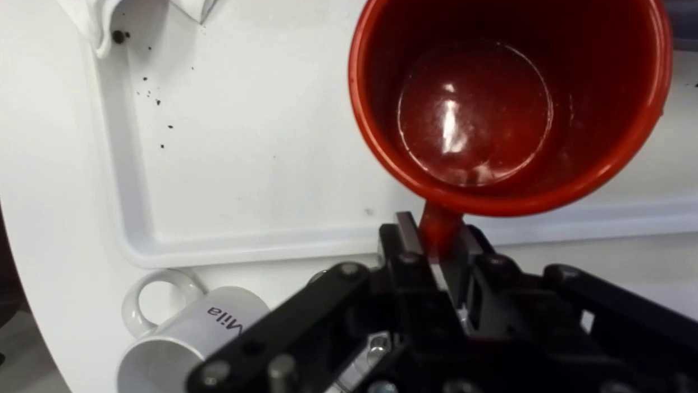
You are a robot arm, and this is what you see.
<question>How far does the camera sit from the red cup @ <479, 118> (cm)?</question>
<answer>17.3 centimetres or so.</answer>
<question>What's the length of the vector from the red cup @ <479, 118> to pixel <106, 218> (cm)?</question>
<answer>It's about 35.1 centimetres.</answer>
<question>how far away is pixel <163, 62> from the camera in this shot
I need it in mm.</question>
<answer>Around 344 millimetres.</answer>
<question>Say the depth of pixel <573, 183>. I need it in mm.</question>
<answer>About 121 millimetres.</answer>
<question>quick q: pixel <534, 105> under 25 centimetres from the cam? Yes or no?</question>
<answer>yes</answer>
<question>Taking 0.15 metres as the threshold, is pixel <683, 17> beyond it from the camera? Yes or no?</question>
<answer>yes</answer>
